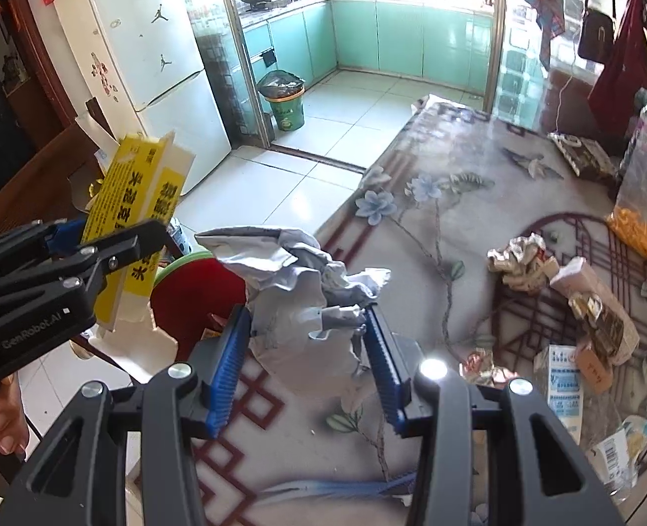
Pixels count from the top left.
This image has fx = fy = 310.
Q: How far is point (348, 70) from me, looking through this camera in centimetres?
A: 245.0 cm
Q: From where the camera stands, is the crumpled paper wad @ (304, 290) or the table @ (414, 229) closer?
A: the crumpled paper wad
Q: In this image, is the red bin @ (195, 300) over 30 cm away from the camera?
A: yes
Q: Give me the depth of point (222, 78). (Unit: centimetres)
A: 152.3 cm
